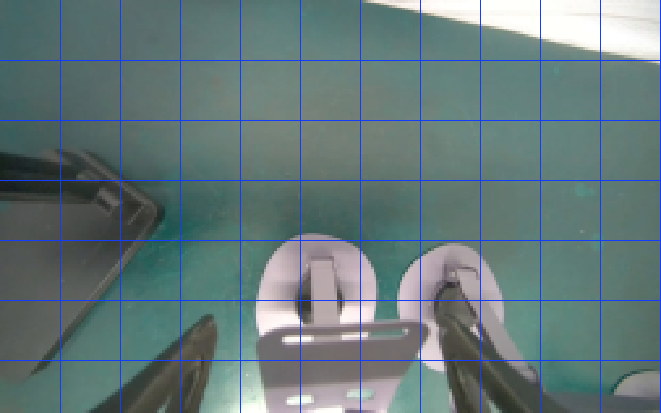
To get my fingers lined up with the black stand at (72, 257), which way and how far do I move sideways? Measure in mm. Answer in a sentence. The left-right offset of the black stand at (72, 257) with respect to the end effector is 153 mm to the left.
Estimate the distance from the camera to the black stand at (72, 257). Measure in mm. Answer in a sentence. Measured from the camera, the black stand at (72, 257) is 140 mm away.
